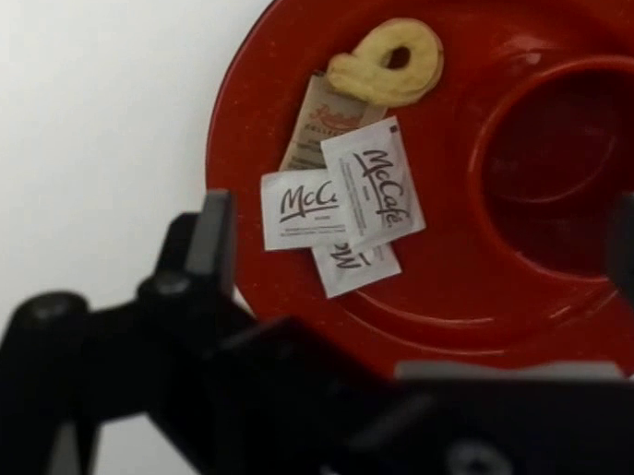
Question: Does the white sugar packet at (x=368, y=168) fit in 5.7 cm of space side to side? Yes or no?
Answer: Yes

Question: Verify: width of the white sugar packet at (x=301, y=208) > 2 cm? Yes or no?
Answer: Yes

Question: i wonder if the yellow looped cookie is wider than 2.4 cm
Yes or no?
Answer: Yes

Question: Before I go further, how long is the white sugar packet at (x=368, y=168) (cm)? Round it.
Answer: About 6 cm

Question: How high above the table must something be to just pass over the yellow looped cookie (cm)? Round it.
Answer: About 2 cm

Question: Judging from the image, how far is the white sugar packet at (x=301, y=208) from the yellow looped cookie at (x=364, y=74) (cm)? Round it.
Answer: About 8 cm

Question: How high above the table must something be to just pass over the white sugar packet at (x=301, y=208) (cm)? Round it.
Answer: About 2 cm

